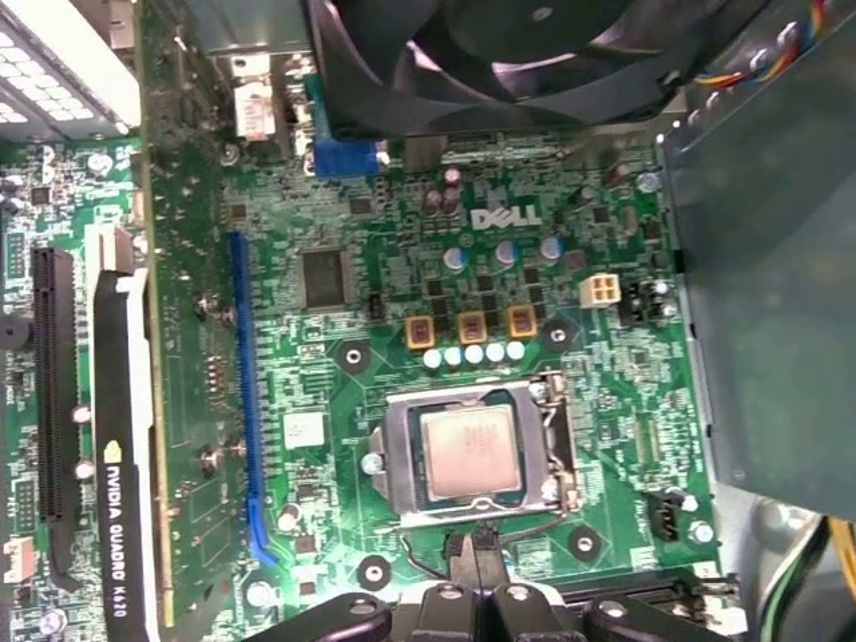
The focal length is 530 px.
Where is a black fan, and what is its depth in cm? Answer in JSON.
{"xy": [408, 67], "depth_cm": 13.7}
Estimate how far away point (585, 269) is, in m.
0.20
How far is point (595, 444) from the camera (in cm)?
19.4
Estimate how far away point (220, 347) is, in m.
0.16
